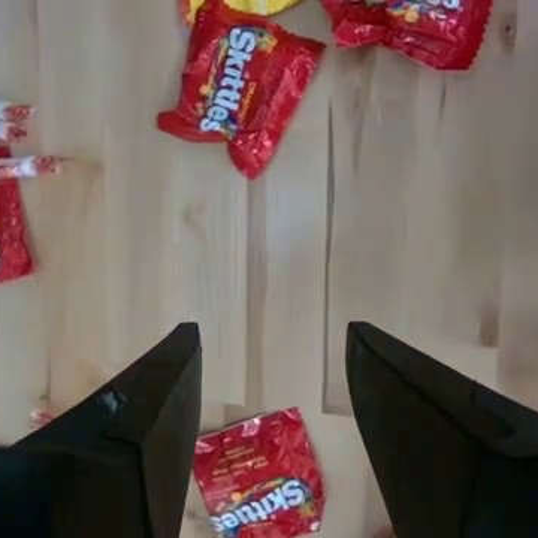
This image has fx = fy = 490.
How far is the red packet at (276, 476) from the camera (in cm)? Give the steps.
Real span ≈ 7.1 cm
Endpoints: (204, 500), (319, 462)
Apparent span = √((319 − 204)² + (500 − 462)²) = 121 px
Distance = focal length × real span / apparent span = 490 × 7.1 / 121 = 28.8 cm
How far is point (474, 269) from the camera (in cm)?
24.5
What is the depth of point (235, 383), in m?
0.283
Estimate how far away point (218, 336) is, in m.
0.282
